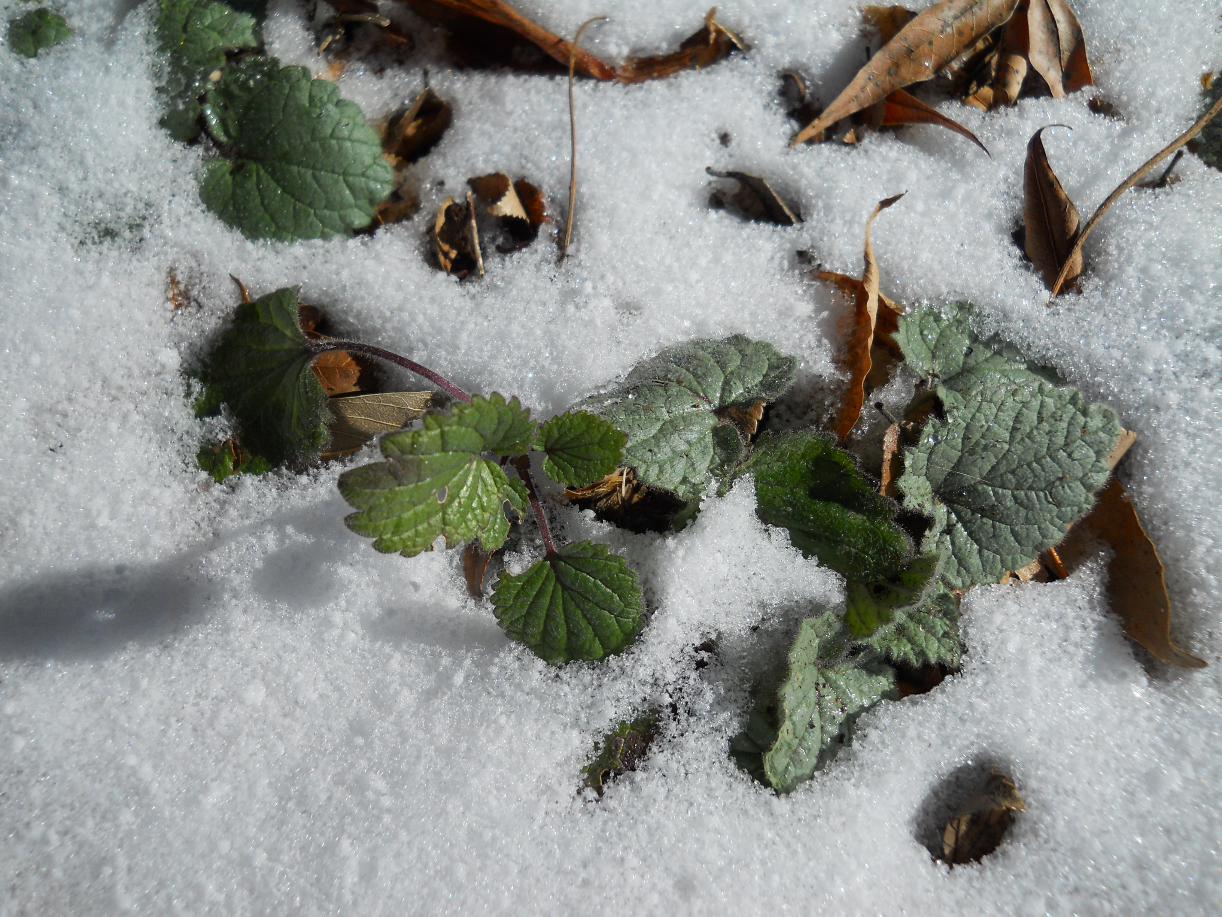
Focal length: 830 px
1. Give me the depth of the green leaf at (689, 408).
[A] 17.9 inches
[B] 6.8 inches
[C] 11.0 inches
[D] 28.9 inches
[B]
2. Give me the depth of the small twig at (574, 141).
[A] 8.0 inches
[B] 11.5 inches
[A]
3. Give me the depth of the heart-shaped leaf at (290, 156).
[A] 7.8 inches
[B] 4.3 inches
[A]
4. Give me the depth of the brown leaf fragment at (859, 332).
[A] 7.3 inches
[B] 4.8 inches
[A]
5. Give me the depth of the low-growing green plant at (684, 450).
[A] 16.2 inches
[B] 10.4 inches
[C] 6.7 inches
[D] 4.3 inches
[C]
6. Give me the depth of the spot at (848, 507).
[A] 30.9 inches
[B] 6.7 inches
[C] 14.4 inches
[B]
